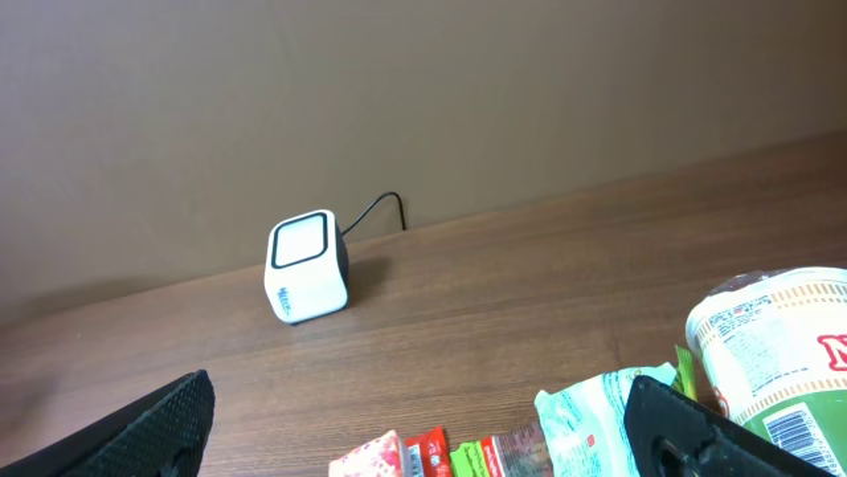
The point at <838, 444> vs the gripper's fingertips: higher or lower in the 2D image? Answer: In the 2D image, the point at <838, 444> appears lower than the gripper's fingertips.
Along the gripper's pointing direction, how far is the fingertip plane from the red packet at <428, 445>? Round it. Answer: It's 6 in.
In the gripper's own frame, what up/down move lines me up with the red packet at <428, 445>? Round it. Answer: The gripper should go 7 in down.
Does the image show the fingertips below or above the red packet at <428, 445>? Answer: In the image, the fingertips are above the red packet at <428, 445>.
